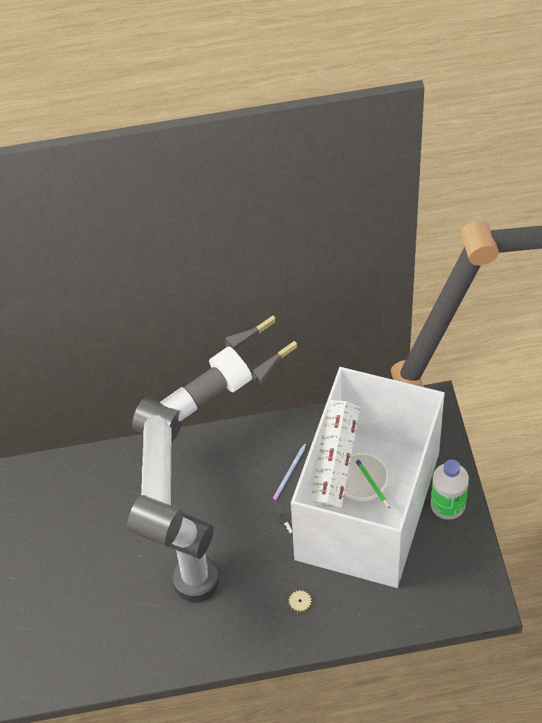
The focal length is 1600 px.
Would you say the spot at x=308, y=397 is behind the key seen at x=284, y=521, depth-wise, from the camera's view? Answer yes or no.
Yes.

the depth at the pen seen at x=289, y=472 (m)?
3.09 m.

Work out how far the bottle seen at x=449, y=490 is from the camera's viewpoint. [m]
2.94 m.

Tell me which of the spot at x=337, y=539 and the spot at x=304, y=10 is more distant from the lens.
The spot at x=304, y=10.

Let me know the depth of the spot at x=235, y=356. [m]
2.90 m.

Let me check the distance from the bottle seen at x=449, y=490 to the key seen at x=284, y=521. [m]
0.32 m.

